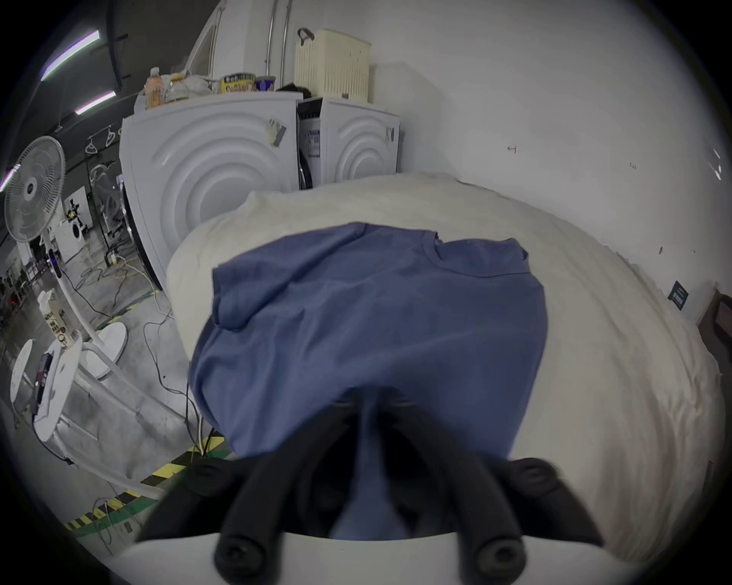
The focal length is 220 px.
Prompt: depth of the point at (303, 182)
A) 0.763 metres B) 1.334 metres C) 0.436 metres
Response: A

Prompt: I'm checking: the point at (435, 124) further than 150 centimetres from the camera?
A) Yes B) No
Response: B

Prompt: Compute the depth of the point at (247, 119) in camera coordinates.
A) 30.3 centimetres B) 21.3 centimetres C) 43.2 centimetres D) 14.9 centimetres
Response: C

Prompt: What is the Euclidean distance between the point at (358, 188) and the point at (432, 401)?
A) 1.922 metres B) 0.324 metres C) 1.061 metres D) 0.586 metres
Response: D

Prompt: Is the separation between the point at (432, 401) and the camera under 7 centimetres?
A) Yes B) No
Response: B

